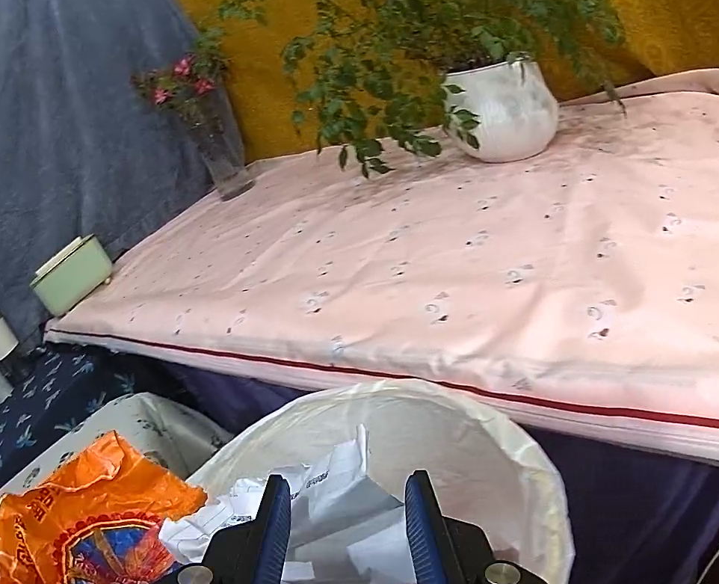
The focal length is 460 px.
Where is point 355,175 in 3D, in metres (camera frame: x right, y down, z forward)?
(-0.007, -0.207, 0.806)

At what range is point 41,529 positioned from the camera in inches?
5.39

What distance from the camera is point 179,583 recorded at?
6.5cm

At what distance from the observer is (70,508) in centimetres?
15.6

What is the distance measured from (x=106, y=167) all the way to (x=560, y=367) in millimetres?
1197

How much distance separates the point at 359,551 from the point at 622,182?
0.46m

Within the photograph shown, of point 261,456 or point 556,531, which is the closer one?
point 556,531

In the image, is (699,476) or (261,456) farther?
(699,476)

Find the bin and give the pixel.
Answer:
[526, 471]

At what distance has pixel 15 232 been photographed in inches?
35.99

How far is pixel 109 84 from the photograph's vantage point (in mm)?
1018

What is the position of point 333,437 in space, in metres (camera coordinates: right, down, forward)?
(-0.020, 0.112, 0.348)

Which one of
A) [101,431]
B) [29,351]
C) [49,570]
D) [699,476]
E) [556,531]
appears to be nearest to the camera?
[49,570]

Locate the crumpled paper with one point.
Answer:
[347,523]

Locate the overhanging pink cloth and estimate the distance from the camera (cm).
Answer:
(571, 269), 33.3 cm

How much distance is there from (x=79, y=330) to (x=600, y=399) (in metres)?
0.85

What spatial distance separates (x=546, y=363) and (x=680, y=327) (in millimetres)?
94

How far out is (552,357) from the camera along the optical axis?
0.26 m

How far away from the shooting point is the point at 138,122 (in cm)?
110.4

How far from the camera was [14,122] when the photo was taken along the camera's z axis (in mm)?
866
